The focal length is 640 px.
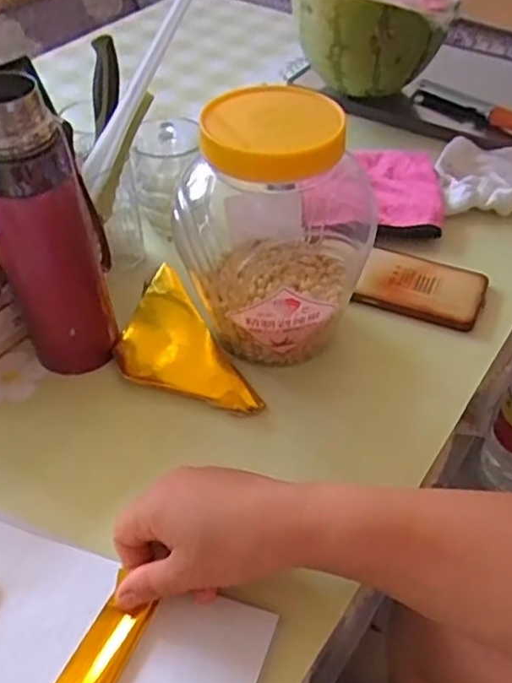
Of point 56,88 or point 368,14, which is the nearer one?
point 368,14

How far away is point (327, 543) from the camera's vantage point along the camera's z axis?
1.092ft

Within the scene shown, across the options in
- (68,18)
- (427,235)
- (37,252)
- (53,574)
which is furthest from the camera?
(68,18)

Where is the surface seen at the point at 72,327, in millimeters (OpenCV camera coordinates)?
(-139, -10, 498)

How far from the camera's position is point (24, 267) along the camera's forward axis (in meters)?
0.458

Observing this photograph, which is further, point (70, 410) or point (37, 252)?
point (70, 410)

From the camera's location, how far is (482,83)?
863mm

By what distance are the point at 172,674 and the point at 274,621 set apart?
0.066 meters

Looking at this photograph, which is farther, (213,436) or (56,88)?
(56,88)

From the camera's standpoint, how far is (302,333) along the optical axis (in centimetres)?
48.5

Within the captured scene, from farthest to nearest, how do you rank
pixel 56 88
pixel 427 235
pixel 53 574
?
1. pixel 56 88
2. pixel 427 235
3. pixel 53 574

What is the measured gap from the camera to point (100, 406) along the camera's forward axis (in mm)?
502

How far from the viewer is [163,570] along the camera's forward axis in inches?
13.77

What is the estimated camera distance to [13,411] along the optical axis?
1.652 ft

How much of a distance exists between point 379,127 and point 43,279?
49.9 centimetres

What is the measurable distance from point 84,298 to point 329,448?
218 mm

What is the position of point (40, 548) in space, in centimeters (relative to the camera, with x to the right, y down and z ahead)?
(-13.8, 13.3, 41.2)

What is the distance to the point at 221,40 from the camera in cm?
99.3

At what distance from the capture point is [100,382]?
1.689ft

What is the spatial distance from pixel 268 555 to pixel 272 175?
0.228 metres

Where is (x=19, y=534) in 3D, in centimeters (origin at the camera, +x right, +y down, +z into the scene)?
(-15.4, 12.7, 42.0)

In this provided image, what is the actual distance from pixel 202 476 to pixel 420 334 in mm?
264

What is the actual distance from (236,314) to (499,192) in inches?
13.65
